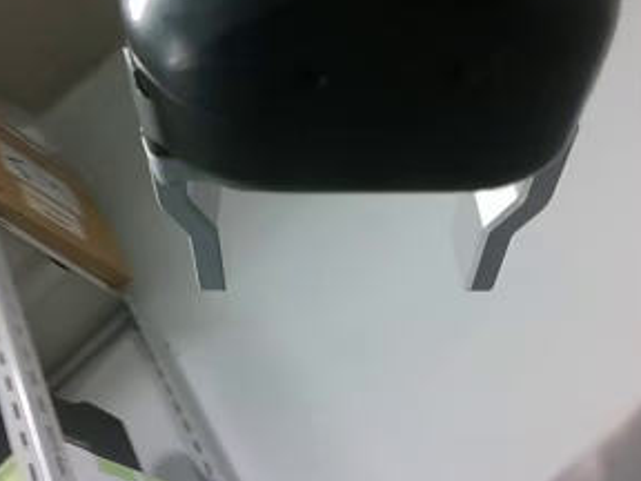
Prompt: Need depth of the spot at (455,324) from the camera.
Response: approx. 1.135 metres

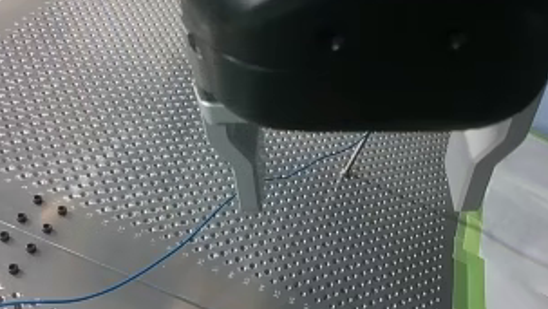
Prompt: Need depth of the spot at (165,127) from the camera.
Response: approx. 0.804 metres

